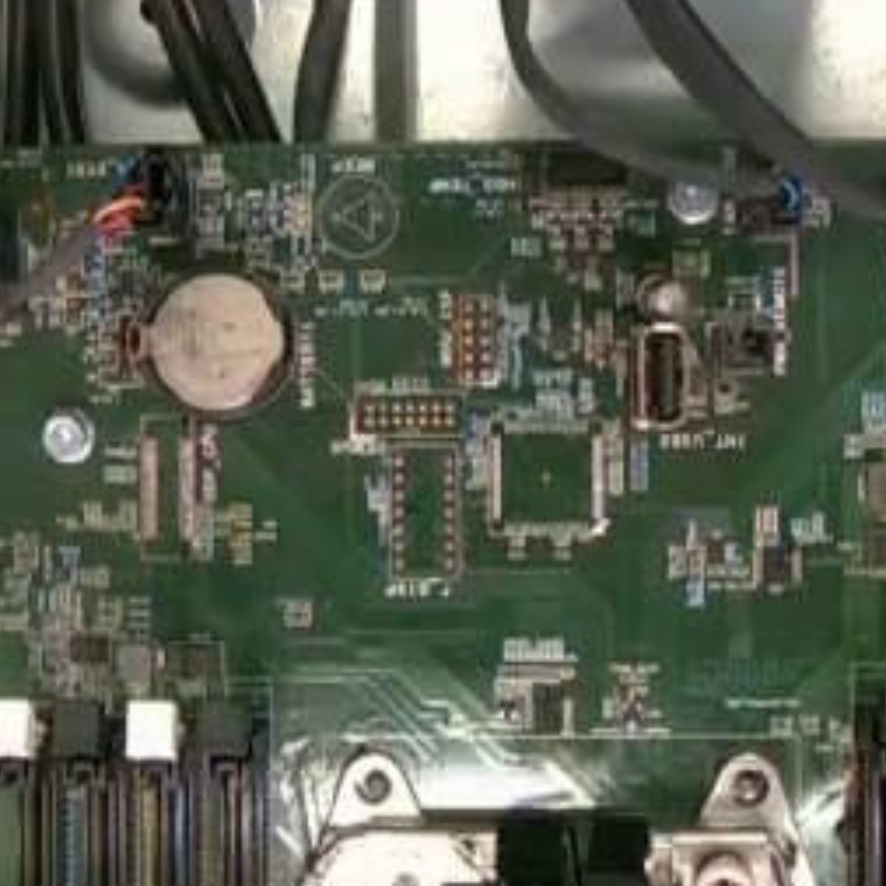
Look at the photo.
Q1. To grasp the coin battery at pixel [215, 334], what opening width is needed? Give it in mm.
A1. The coin battery at pixel [215, 334]: about 20 mm.

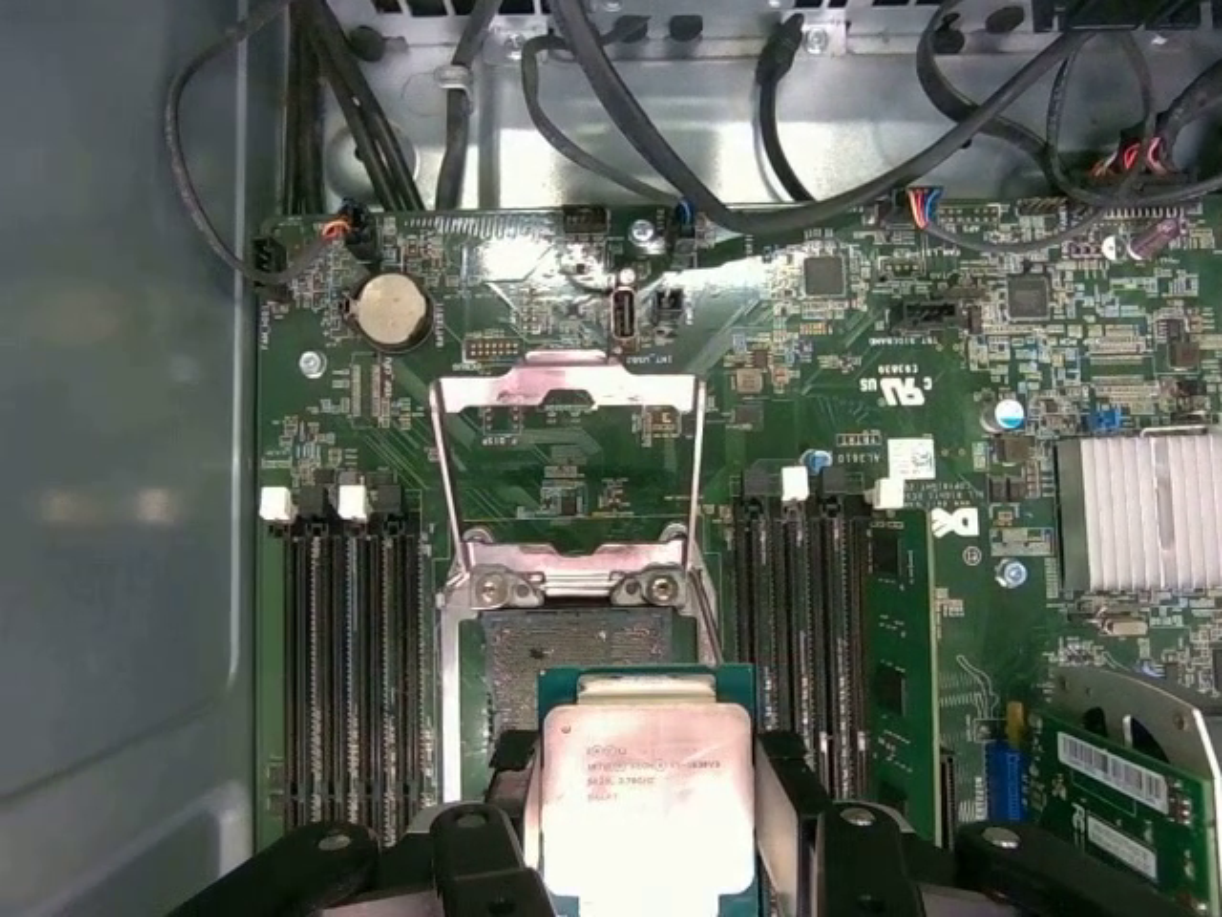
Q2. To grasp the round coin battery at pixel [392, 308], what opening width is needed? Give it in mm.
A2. The round coin battery at pixel [392, 308]: about 24 mm.

